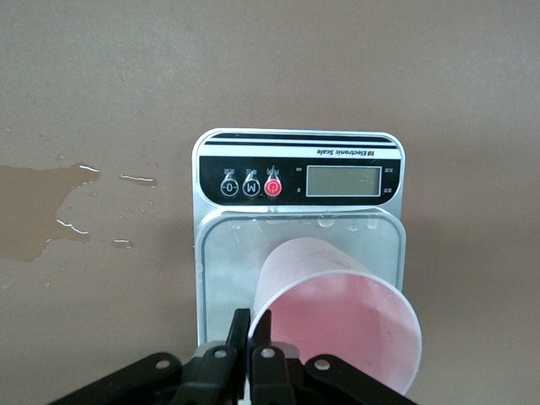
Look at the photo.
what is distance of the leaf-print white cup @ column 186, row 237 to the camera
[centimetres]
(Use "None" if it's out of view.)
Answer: None
